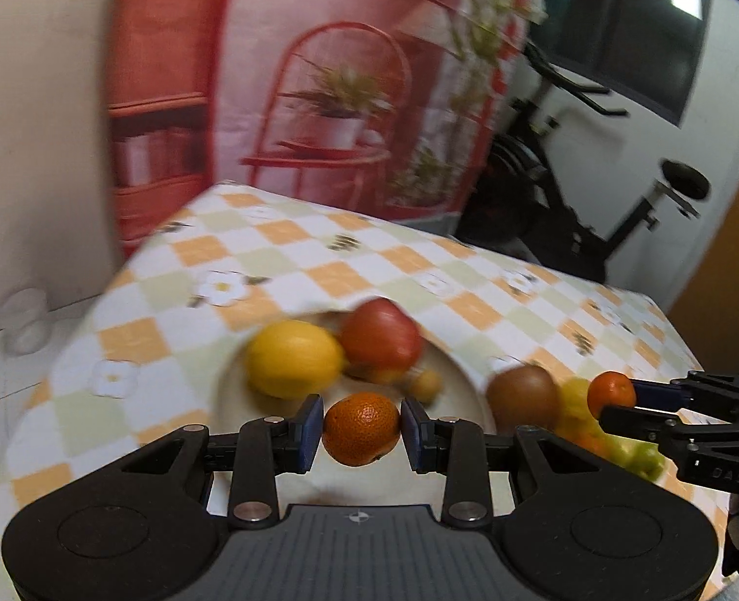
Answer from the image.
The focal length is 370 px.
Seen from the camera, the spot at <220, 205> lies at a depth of 46 centimetres.
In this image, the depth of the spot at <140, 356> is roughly 25 centimetres.
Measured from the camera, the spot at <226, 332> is 29 centimetres away.
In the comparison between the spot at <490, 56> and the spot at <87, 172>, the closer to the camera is the spot at <87, 172>.
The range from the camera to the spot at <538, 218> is 133 centimetres.
